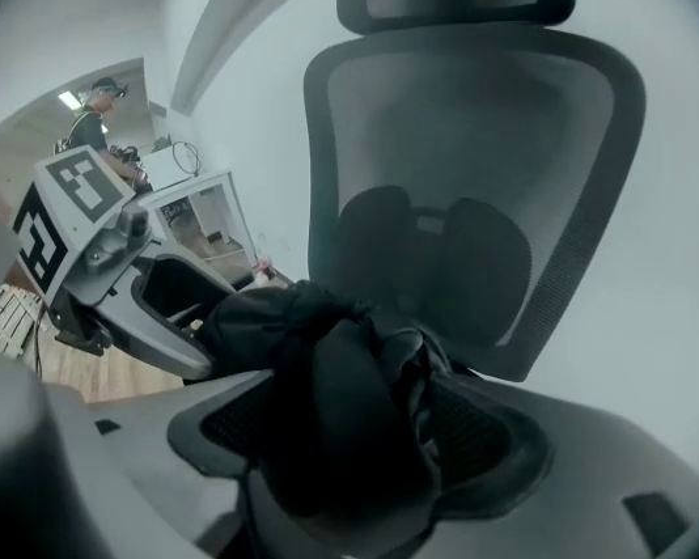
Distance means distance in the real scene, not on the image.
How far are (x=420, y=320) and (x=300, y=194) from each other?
60.3 centimetres

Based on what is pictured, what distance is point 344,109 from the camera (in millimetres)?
282

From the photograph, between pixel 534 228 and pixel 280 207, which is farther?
pixel 280 207

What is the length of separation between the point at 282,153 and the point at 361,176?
0.490 metres

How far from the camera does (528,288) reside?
0.209m

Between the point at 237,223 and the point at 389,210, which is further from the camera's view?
the point at 237,223

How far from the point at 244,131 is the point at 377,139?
80.4cm

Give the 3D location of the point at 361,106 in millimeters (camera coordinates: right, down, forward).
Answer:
(20, -288, 264)

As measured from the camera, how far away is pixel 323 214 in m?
0.372

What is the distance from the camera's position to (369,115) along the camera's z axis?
264 millimetres

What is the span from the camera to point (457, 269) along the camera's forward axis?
262mm

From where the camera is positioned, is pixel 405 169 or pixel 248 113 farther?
pixel 248 113

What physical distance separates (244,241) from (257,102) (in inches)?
35.47

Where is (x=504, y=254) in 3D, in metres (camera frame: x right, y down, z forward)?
(0.202, -0.031, 0.217)

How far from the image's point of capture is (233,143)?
80.6 centimetres

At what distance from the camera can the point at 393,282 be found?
1.097ft

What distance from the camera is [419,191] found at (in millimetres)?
262
